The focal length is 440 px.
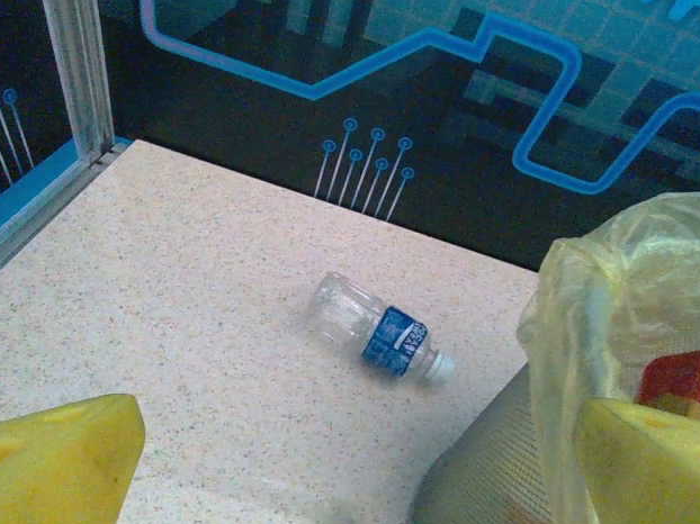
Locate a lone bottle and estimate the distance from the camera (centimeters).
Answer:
(376, 333), 43.7 centimeters

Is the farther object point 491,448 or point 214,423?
point 214,423

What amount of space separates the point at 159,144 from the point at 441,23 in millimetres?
411

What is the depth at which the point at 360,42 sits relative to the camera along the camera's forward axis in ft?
1.578

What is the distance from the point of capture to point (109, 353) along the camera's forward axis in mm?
405

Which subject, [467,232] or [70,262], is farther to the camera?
[467,232]

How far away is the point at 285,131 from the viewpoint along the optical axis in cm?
57.3

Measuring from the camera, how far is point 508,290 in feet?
2.006

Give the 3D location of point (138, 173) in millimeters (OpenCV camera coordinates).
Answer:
(-276, -115, 569)

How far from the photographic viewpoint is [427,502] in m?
0.353

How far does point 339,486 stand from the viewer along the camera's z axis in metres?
0.383

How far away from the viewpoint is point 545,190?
56.5 centimetres

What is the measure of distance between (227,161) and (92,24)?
0.720ft

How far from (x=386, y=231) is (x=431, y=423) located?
277 mm

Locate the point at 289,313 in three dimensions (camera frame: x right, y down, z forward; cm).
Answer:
(-6.7, 5.7, 48.9)

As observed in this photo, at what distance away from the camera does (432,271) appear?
59.6 centimetres

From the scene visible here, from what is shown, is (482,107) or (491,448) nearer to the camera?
(491,448)

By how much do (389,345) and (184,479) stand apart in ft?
0.702
